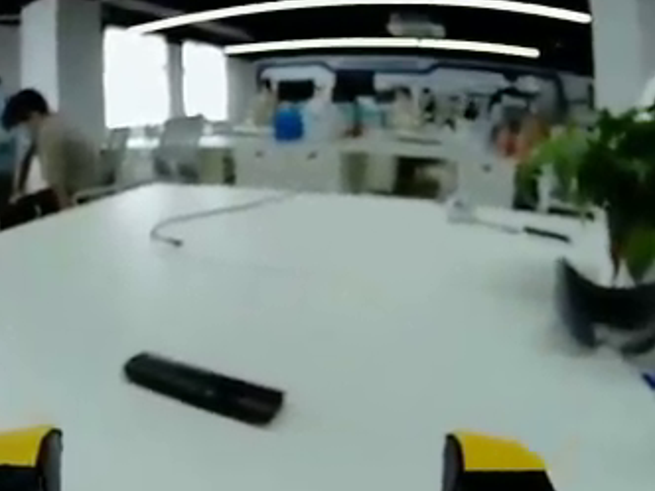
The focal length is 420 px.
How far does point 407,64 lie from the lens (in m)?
5.214

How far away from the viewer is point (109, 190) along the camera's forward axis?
215.4cm

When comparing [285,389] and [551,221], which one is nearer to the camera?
[285,389]

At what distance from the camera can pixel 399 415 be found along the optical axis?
0.324 metres

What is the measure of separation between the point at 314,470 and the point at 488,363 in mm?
221

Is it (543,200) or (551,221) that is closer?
(551,221)

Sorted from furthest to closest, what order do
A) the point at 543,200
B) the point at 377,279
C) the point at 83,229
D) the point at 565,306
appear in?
the point at 543,200
the point at 83,229
the point at 377,279
the point at 565,306

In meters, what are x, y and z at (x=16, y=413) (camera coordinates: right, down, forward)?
(-0.254, 0.148, 0.260)

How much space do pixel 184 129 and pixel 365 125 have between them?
2425 mm

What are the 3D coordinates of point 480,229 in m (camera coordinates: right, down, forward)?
(0.339, -0.032, 0.877)

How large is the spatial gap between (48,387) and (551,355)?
0.509 m

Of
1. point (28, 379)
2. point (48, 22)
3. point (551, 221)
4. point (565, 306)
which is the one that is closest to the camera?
point (28, 379)

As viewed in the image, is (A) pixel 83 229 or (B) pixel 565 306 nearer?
(B) pixel 565 306

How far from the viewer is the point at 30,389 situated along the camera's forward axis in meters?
0.293

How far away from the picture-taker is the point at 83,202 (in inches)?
79.60

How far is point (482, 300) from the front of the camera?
0.537 m

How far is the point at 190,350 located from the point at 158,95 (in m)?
5.435

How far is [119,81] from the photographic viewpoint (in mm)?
4341

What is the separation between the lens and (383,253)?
2.331ft

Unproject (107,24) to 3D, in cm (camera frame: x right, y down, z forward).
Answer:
(-252.2, -268.5, 397.6)

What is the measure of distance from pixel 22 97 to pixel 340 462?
2251 millimetres

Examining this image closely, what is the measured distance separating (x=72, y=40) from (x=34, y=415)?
4.171 m

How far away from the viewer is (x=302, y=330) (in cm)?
45.1
